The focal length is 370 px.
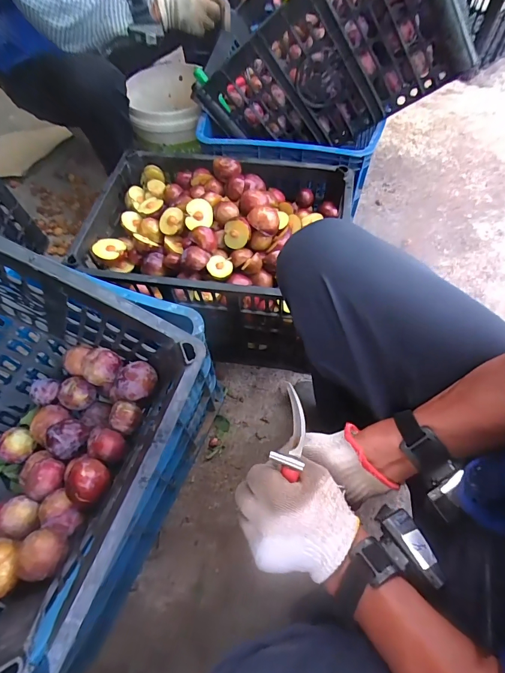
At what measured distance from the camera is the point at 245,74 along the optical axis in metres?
0.756

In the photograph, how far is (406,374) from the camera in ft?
1.305

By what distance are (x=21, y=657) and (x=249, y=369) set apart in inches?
23.73

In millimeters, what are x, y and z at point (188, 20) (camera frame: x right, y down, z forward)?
(-135, -661, 766)

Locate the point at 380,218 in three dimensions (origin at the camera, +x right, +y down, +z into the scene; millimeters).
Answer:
(371, -344, 1061)

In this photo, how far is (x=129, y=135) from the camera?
2.707ft

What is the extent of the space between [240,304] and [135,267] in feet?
0.813

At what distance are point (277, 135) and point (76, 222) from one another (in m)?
0.660

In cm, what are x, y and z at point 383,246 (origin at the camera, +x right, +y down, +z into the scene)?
(15.2, -10.5, 42.4)

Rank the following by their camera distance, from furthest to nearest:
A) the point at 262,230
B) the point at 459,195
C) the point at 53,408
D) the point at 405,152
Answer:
1. the point at 405,152
2. the point at 459,195
3. the point at 262,230
4. the point at 53,408

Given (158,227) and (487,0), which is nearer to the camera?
(158,227)

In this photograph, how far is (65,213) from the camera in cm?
112.2

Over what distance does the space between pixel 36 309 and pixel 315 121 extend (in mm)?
685

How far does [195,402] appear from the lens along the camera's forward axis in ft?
2.501

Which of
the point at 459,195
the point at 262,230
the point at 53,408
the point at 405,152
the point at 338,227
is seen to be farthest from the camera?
the point at 405,152

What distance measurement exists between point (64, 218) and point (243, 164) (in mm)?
666

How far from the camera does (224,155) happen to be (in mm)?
772

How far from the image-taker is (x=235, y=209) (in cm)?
70.8

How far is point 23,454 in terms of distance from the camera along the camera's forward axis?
20.10 inches

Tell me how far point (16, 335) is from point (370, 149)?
2.349 ft

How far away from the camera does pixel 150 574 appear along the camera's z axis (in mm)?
660

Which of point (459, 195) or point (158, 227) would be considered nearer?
point (158, 227)
